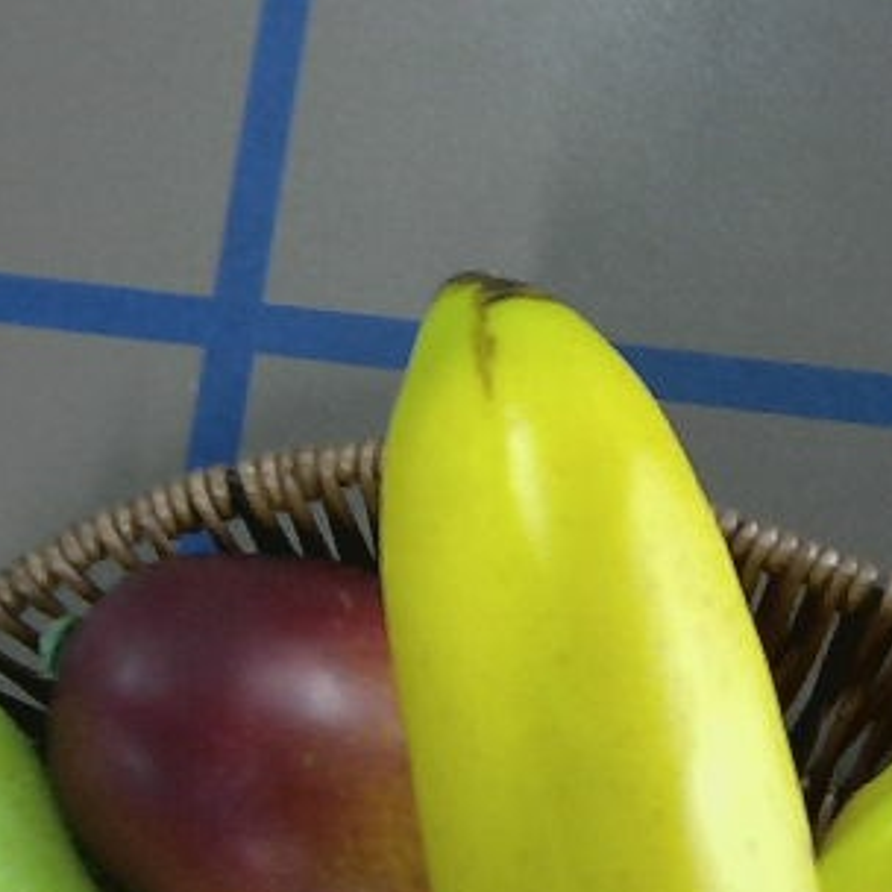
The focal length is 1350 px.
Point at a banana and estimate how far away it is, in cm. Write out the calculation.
Location: (605, 787)
Endpoints: (412, 762), (777, 702)
Size in pixels = √((777 - 412)² + (762 - 702)²) = 370 px
True size ≈ 3.9 cm
Distance from the camera = focal length × true size / size in pixels = 1350 × 3.9 / 370 = 14.2 cm
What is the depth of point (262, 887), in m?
0.19
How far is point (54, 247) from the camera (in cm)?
27.4
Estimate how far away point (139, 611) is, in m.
0.20
